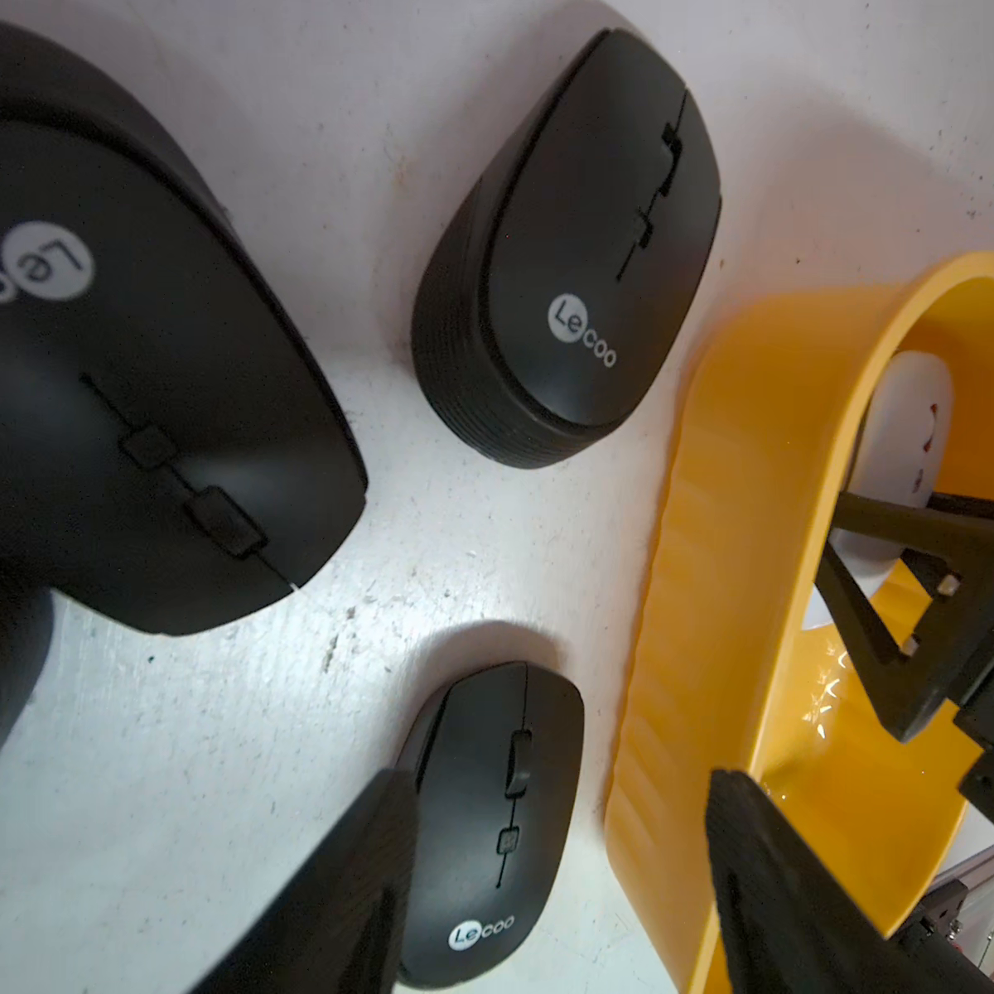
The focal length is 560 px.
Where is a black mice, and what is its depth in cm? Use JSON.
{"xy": [563, 274], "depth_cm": 11.9}
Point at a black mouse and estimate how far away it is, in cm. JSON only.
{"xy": [21, 308], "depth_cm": 7.7}
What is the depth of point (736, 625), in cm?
15.1
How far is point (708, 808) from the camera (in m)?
0.097
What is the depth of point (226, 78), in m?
0.104
